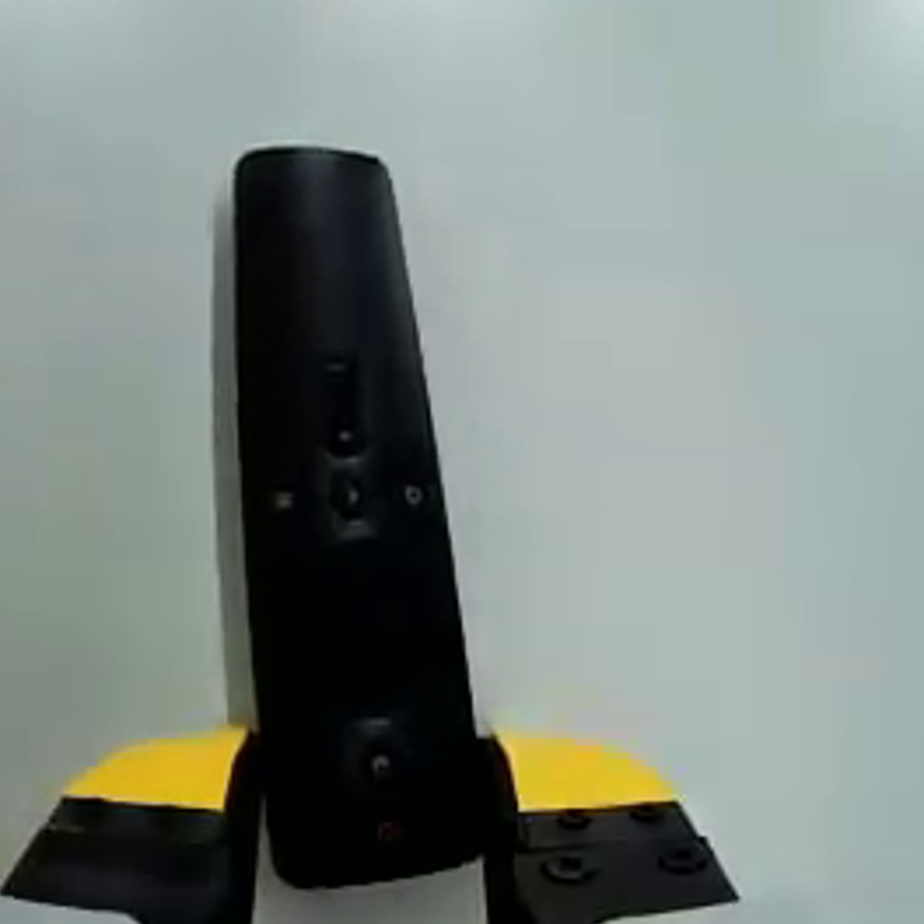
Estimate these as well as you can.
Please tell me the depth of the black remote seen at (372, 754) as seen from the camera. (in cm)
10.9
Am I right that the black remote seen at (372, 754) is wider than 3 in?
no
